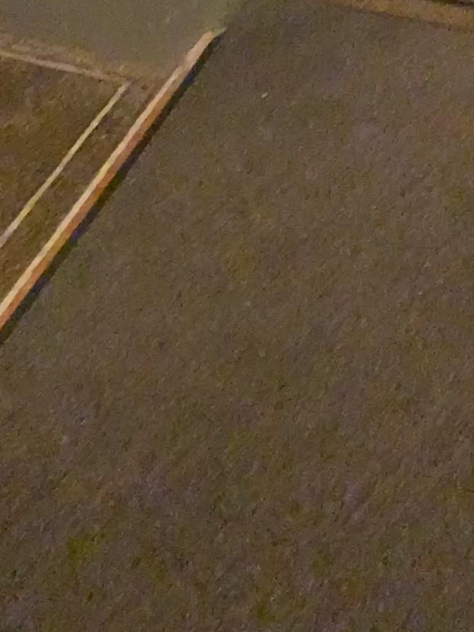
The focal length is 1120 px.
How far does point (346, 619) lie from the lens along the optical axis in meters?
1.70

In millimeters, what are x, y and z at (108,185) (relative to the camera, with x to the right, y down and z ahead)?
(-276, -279, 2401)

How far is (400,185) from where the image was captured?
94.1 inches

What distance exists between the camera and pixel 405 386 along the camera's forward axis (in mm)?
2006

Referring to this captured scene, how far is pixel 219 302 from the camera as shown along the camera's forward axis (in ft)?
7.06

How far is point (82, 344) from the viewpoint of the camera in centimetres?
208

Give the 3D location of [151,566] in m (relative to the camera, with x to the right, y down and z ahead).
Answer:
(-0.13, 0.38, 1.76)

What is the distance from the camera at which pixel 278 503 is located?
72.2 inches

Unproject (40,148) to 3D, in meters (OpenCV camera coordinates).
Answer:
(-0.44, -0.38, 2.50)

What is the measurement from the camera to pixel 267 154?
97.3 inches

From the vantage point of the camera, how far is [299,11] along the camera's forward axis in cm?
290

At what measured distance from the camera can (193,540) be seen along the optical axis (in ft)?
5.87
